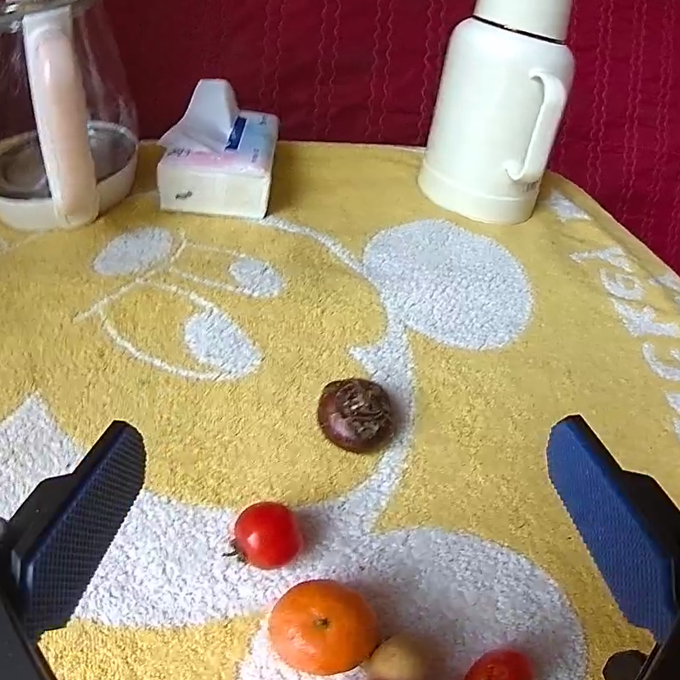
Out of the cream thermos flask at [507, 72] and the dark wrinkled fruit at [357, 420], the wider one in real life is the cream thermos flask.
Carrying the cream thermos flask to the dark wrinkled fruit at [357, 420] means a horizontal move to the left in the frame.
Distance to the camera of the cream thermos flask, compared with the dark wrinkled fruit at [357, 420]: farther.
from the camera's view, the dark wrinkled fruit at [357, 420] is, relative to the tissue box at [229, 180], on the right.
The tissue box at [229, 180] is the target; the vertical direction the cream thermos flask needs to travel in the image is down.
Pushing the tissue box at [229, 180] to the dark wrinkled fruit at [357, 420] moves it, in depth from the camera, closer
